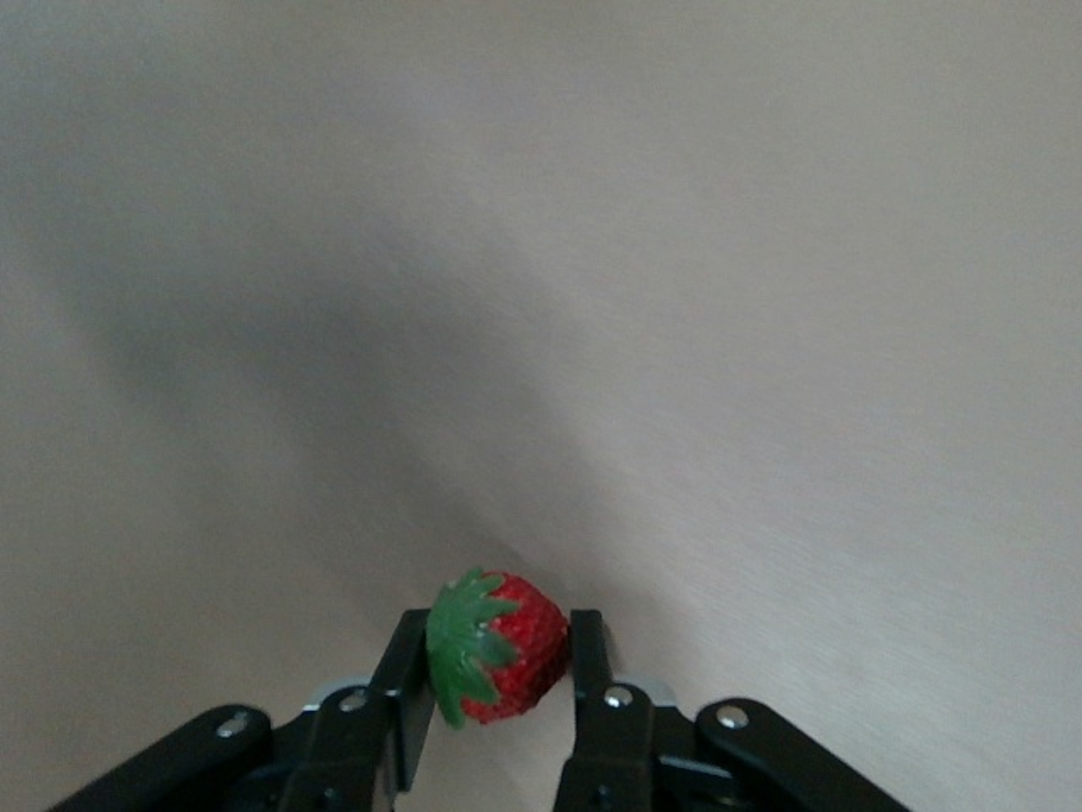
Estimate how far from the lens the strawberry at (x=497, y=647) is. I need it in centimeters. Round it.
14

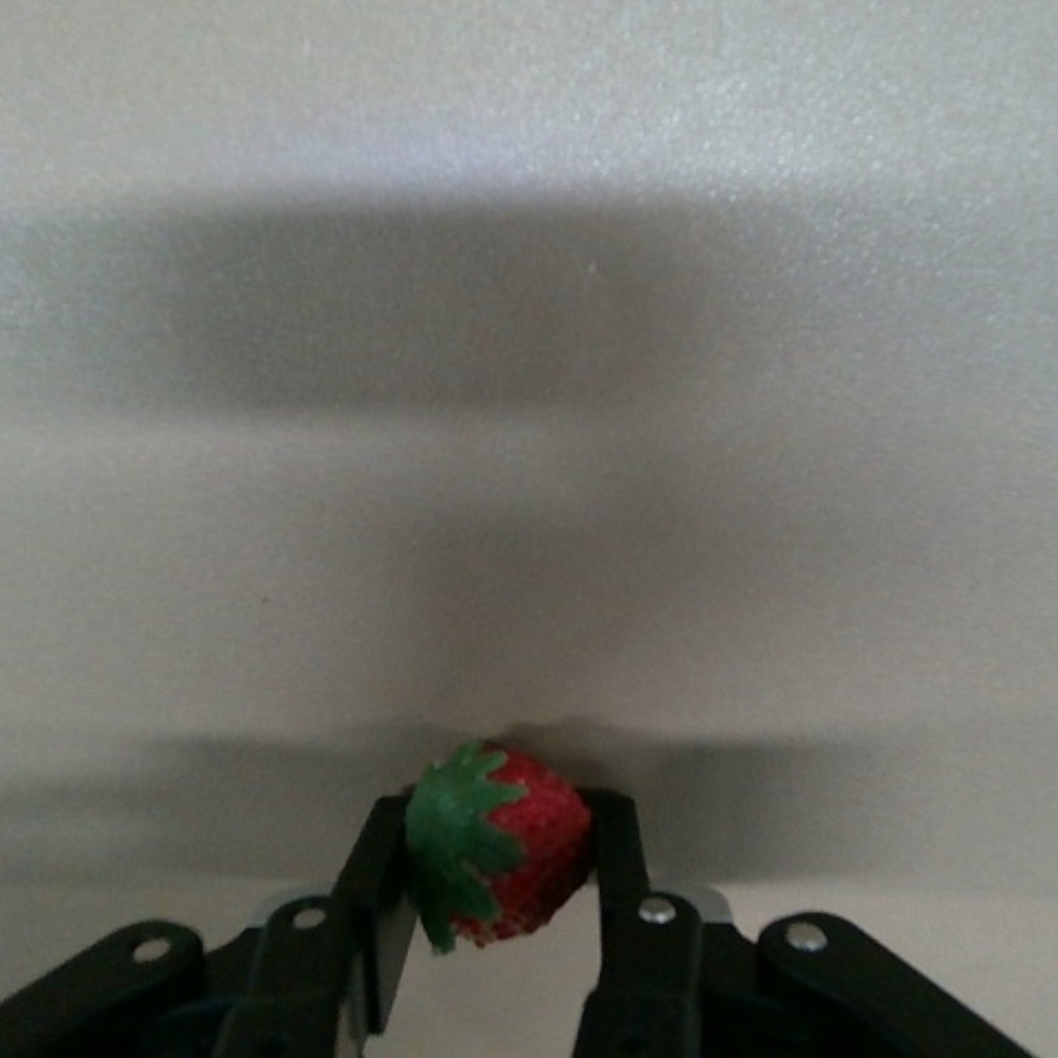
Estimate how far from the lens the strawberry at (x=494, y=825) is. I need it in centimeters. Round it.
14

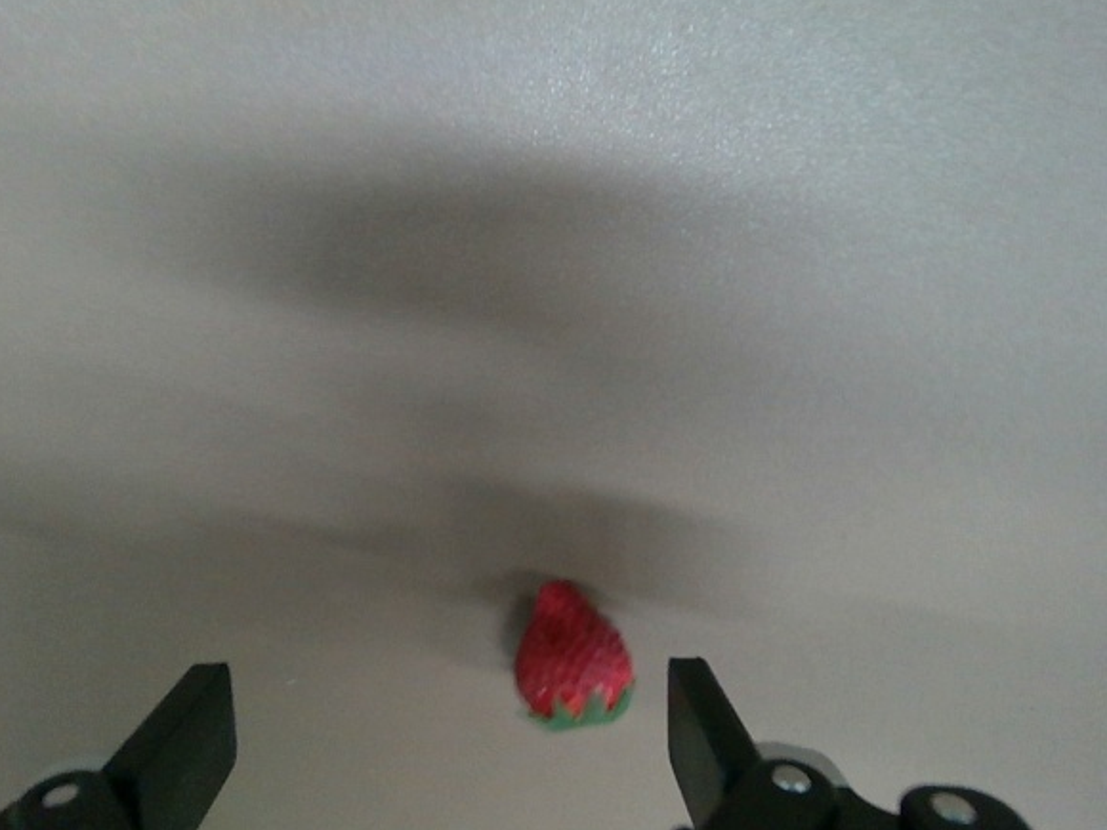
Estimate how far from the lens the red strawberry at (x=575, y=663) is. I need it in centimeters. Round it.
19

